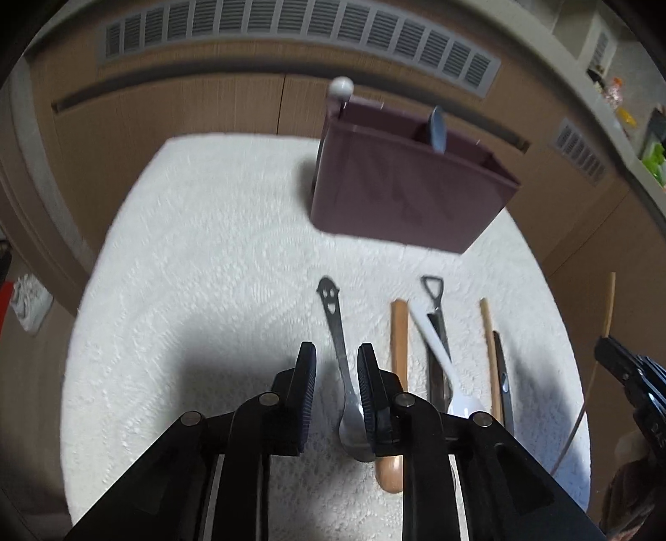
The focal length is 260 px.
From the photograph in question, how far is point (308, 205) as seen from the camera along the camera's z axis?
0.826ft

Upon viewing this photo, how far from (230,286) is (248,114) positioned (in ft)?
0.875

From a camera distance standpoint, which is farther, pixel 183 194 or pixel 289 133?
pixel 289 133

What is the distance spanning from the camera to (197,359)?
14.5cm

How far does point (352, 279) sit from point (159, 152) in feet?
1.003

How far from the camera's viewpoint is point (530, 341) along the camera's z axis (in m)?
0.216

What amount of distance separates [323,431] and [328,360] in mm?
48

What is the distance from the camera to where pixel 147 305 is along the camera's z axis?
0.155 m

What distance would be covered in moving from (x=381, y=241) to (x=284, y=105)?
0.238m

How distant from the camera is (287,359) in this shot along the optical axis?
16.1 centimetres

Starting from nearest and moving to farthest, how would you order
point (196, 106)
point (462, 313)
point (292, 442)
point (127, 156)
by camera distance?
point (292, 442), point (462, 313), point (196, 106), point (127, 156)

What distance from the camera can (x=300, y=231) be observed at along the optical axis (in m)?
0.229

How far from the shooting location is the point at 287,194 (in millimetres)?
255

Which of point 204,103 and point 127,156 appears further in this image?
point 127,156

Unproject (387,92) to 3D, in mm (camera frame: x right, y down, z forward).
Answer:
(77, -254, 299)

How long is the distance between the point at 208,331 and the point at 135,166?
380 mm

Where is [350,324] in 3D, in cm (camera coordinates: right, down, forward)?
(1.3, 4.0, 18.6)

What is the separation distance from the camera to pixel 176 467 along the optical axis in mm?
40

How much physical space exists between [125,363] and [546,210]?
79.9 centimetres

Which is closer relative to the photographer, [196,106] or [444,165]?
[444,165]

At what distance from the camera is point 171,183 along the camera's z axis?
0.232 metres

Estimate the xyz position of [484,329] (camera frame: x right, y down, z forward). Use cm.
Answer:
(14.4, 5.5, 21.0)

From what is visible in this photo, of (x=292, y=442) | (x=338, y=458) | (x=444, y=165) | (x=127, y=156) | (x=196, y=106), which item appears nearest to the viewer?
(x=292, y=442)
